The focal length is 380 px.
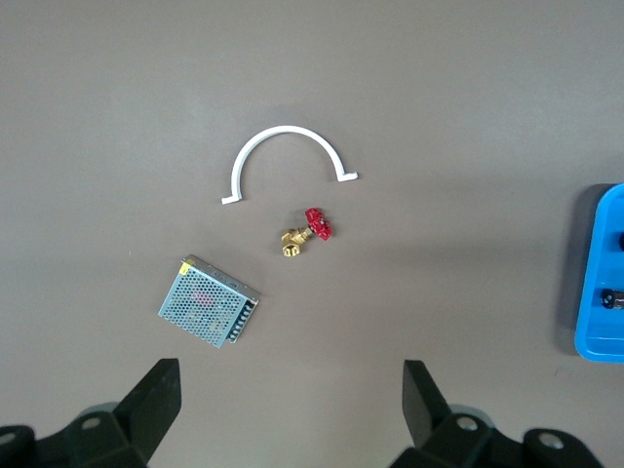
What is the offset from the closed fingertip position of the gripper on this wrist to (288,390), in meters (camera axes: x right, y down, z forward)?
(-0.035, 0.195, 0.471)

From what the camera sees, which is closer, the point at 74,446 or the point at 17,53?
the point at 74,446

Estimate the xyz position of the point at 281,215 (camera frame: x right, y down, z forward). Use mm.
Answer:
(-51, -33, 574)

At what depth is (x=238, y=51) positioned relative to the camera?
530 millimetres

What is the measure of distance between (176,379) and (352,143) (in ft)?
1.487

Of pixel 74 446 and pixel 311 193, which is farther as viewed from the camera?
pixel 311 193

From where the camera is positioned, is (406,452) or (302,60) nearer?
(406,452)

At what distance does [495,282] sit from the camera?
57.2 cm

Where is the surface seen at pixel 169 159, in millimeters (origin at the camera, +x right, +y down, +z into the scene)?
(-220, -119, 568)

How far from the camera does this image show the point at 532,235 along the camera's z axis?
1.817ft

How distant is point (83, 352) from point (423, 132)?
66.4 centimetres

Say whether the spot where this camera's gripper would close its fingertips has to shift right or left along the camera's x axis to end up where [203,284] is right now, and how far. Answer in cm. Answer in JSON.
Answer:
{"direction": "left", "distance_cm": 15.8}

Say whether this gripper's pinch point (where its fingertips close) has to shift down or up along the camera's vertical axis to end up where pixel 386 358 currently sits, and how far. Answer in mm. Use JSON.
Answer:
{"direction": "down", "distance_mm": 132}

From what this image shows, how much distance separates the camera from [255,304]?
0.583m

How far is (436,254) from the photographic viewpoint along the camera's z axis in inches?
22.43

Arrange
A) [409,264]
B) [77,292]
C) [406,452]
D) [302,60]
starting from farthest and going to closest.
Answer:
[77,292]
[409,264]
[302,60]
[406,452]

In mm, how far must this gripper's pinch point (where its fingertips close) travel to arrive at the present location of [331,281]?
427

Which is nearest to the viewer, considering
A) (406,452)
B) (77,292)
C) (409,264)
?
(406,452)

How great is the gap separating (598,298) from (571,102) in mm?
292

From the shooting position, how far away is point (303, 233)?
54.8 cm

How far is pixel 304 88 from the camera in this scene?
534 mm

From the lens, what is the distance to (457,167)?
0.541m

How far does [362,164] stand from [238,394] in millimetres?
435

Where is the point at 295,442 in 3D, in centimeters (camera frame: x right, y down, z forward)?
(-3.4, 35.6, 65.5)

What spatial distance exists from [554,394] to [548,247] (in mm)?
246

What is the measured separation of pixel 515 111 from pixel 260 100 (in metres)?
0.357

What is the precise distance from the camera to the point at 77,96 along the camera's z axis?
55.8 cm
